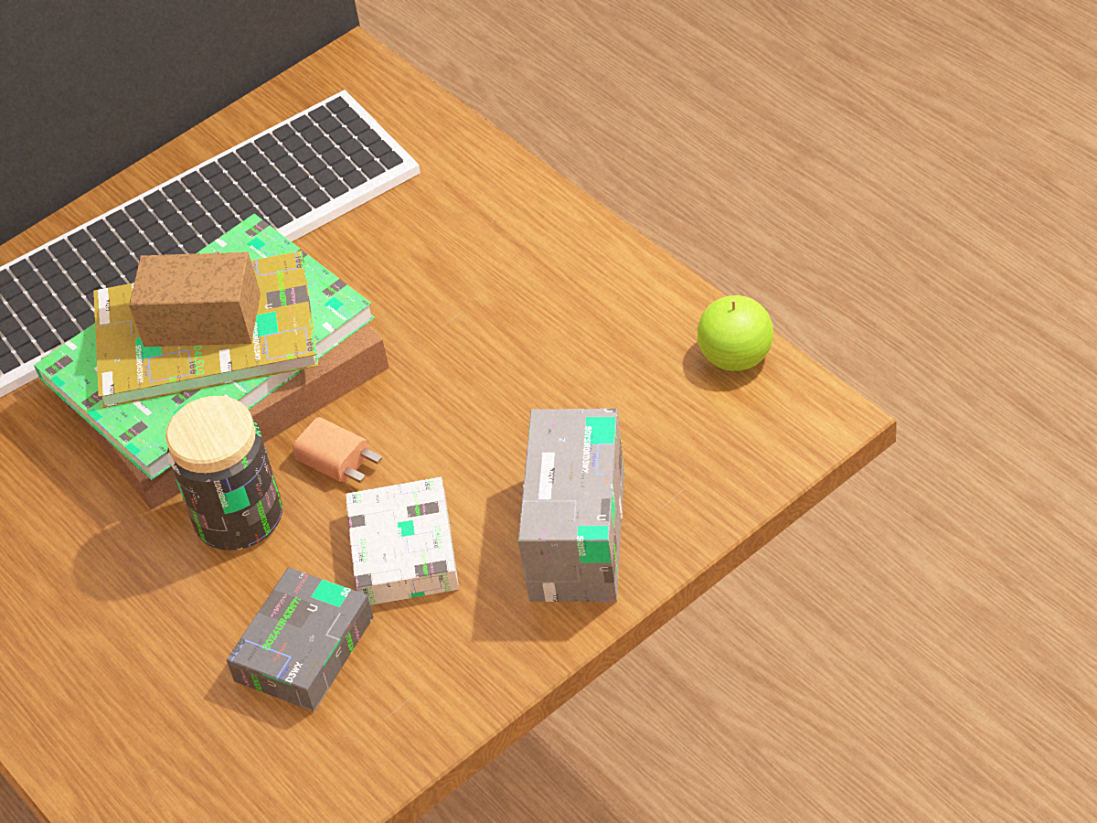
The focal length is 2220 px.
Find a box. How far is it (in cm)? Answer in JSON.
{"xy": [401, 541], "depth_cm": 168.1}
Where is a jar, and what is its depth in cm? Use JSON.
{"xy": [223, 473], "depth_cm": 165.3}
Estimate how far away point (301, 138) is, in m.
2.000
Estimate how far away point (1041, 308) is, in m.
2.610
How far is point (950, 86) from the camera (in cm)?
287.2
